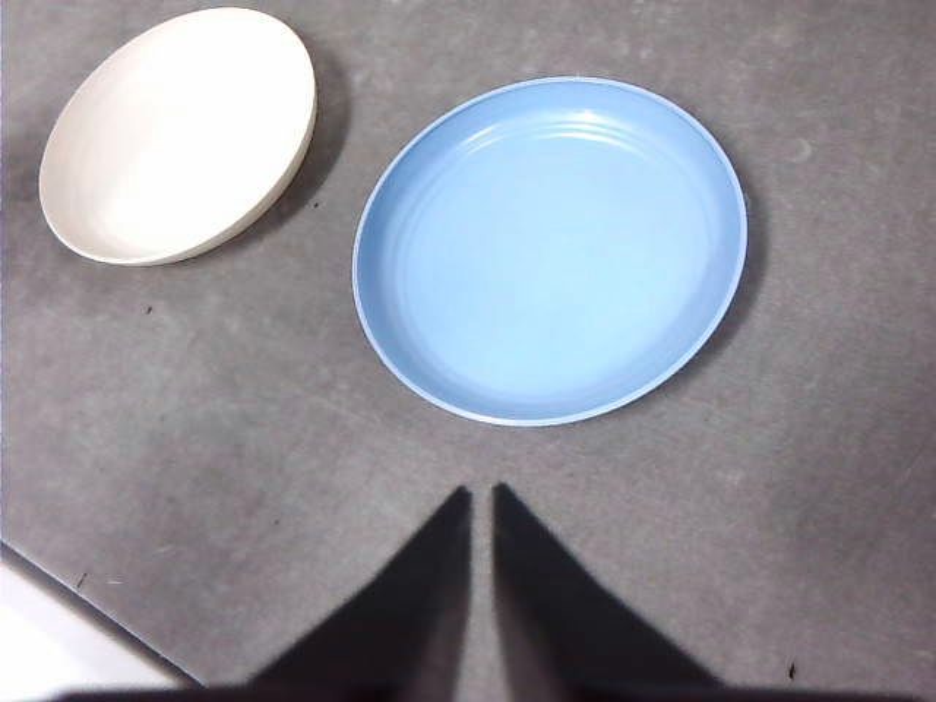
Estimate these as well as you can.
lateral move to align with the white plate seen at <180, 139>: left: 202 mm
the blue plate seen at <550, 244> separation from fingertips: 249 mm
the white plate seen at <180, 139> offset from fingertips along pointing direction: 366 mm
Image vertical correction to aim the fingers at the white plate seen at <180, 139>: up
